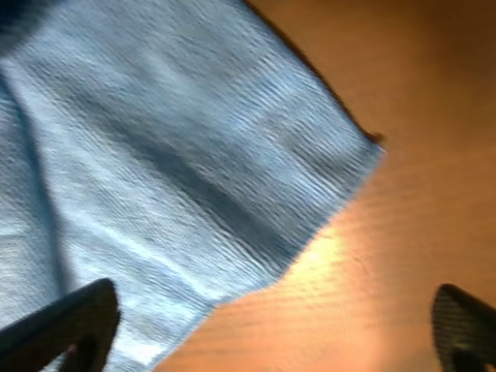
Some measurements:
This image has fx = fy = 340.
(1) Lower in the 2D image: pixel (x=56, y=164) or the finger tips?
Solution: the finger tips
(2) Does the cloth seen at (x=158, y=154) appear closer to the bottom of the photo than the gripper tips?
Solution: no
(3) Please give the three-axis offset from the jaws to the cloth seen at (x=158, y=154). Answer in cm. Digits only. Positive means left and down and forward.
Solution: 4.7, -2.5, 5.9
